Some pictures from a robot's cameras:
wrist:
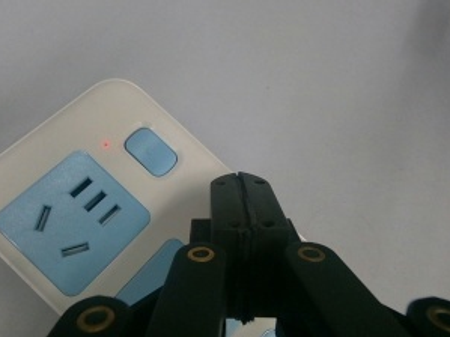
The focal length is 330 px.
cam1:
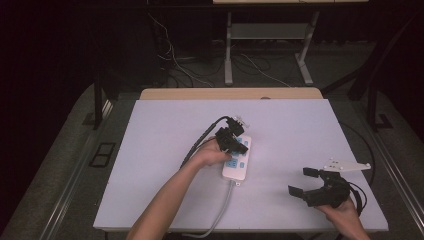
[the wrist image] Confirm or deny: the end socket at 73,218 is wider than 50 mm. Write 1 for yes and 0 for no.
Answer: 0
